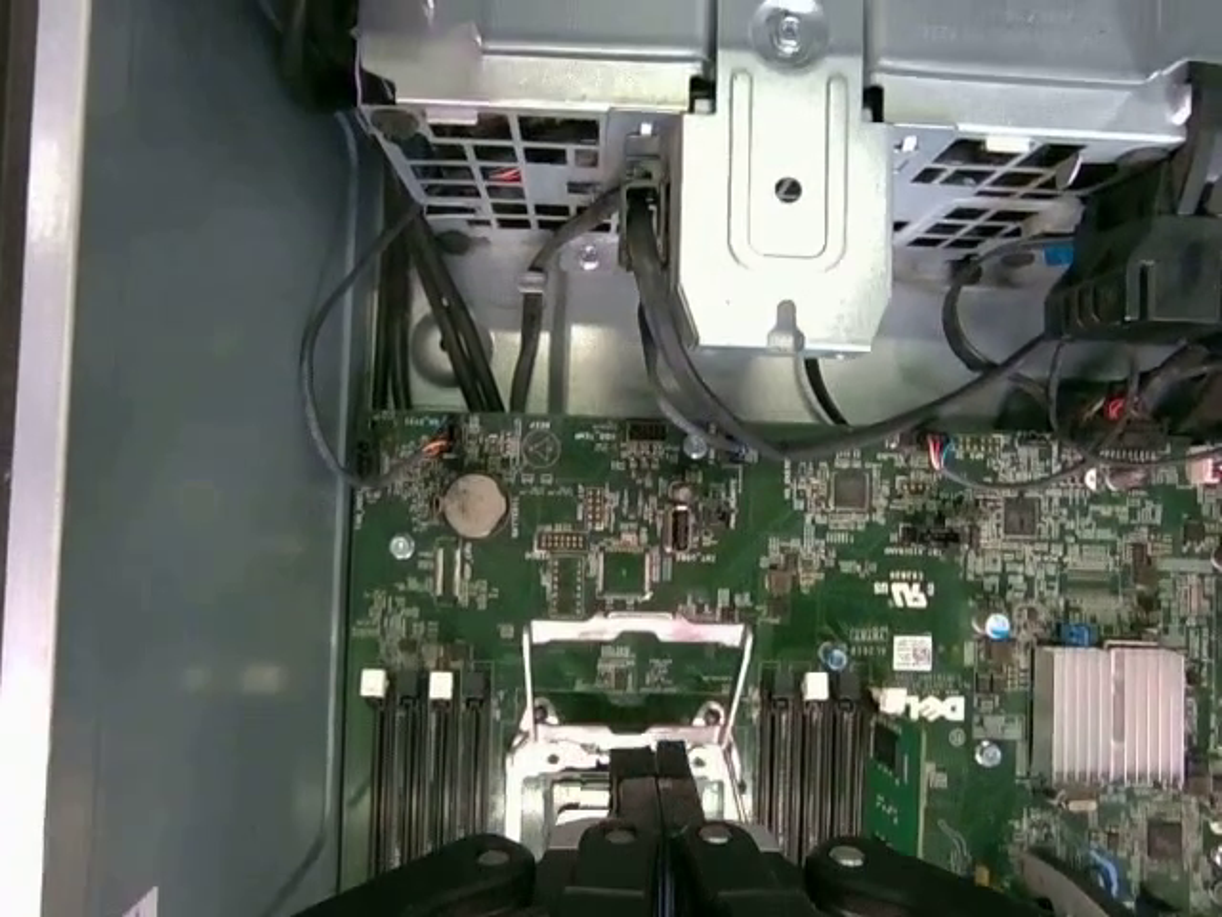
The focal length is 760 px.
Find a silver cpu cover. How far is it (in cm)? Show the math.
Position in the image: (1110, 705)
Opposite edges: (1107, 785), (1110, 649)
Apparent size = sqrt((1110 - 1107)**2 + (785 - 649)**2) = 136 px
True size ~ 4.4 cm
Distance from the camera = focal length * true size / apparent size = 760 * 4.4 / 136 = 24.6 cm
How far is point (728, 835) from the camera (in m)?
0.11
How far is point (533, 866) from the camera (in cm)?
10.5
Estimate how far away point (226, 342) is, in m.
0.16
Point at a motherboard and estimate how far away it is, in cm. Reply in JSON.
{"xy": [957, 673], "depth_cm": 24.9}
